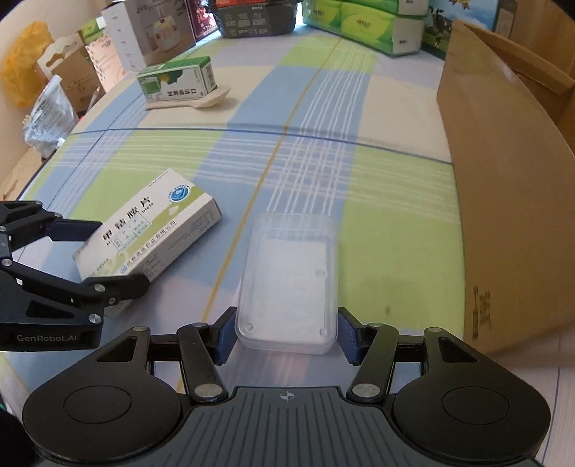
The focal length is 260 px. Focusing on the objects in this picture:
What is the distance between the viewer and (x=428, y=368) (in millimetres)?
63

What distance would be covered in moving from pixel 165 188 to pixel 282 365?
16.1cm

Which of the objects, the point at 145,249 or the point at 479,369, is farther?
the point at 145,249

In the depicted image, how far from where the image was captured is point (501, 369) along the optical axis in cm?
5.3

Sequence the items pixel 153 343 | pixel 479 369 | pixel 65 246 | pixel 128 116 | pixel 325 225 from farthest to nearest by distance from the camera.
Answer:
pixel 128 116, pixel 65 246, pixel 325 225, pixel 153 343, pixel 479 369

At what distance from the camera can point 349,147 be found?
247 mm

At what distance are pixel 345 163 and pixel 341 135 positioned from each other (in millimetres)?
41

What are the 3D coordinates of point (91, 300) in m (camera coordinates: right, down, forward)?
(-0.108, 0.029, 0.119)

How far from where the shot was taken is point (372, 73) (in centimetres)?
32.4

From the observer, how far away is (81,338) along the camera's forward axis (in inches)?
4.27

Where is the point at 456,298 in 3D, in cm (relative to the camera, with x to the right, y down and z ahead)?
(12.4, 3.6, 16.6)

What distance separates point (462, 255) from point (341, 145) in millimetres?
153

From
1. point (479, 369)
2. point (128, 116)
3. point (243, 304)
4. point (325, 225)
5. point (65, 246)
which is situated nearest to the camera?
point (479, 369)

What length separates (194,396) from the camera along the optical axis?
54 millimetres

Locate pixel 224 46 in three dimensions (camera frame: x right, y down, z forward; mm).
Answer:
(-126, -408, 423)

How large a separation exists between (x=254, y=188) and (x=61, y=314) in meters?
0.180

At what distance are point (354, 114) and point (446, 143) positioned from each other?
0.360 ft

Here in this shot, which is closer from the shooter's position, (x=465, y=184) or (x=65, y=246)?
(x=465, y=184)

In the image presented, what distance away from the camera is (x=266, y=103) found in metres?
0.295

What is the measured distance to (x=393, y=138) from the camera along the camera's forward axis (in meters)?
0.249

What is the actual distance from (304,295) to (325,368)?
5.4 cm

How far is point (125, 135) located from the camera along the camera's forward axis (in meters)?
0.301

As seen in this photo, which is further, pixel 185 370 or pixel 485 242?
pixel 485 242
